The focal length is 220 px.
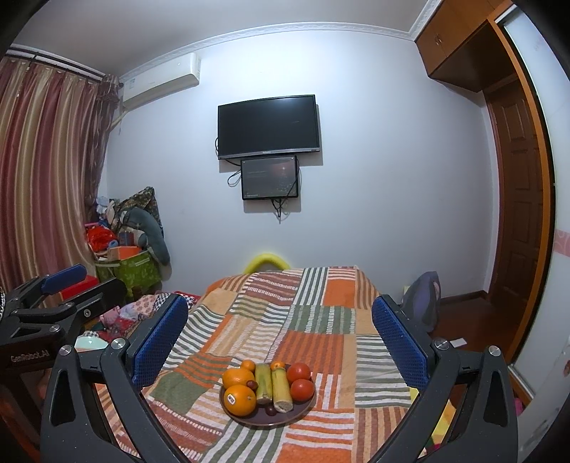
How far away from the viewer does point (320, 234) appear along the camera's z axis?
156.3 cm

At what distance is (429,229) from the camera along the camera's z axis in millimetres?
1437

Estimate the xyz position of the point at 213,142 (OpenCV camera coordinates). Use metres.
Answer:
(-0.503, -0.724, 1.539)

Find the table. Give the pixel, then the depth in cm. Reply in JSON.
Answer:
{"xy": [321, 321], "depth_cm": 64.9}

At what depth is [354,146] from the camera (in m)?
1.41

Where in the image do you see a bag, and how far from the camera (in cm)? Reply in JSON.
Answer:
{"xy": [422, 303], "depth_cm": 125.6}

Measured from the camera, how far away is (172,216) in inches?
66.54

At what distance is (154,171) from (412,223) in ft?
7.03

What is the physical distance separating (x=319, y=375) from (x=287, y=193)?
1202 millimetres

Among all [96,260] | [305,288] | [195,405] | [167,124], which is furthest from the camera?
[167,124]

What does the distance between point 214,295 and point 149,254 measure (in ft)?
3.92

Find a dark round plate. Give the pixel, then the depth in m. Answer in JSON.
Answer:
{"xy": [303, 406], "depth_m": 0.317}

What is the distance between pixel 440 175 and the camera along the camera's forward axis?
134.4 cm

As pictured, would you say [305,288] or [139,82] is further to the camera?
[139,82]

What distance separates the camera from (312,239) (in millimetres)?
1577

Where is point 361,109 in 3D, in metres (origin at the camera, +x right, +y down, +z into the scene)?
(0.613, -0.938, 1.349)

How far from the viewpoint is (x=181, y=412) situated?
0.29m

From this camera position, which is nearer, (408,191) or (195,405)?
(195,405)

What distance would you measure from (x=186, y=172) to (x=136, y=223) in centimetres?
59.2

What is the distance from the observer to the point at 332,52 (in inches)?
50.17
